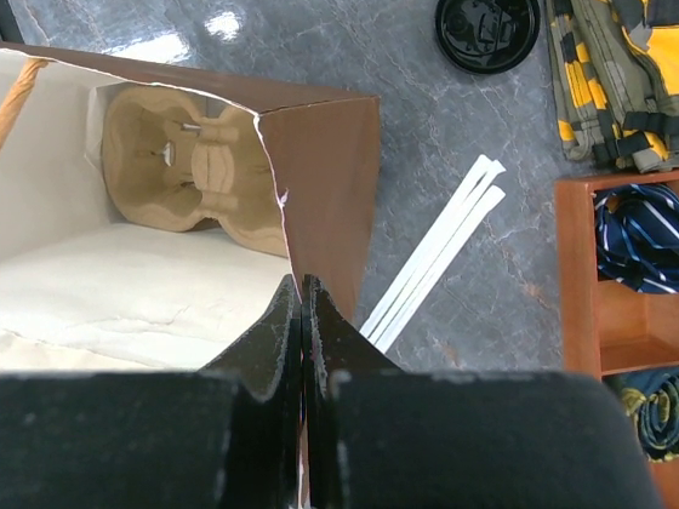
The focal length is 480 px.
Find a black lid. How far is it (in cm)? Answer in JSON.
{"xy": [488, 15], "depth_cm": 41.4}
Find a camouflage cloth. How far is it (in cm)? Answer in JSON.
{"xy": [620, 95], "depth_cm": 40.1}
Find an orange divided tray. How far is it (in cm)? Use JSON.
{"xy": [620, 330], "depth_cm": 46.2}
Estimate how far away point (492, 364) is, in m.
0.464
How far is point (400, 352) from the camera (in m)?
0.456
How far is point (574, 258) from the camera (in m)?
0.429
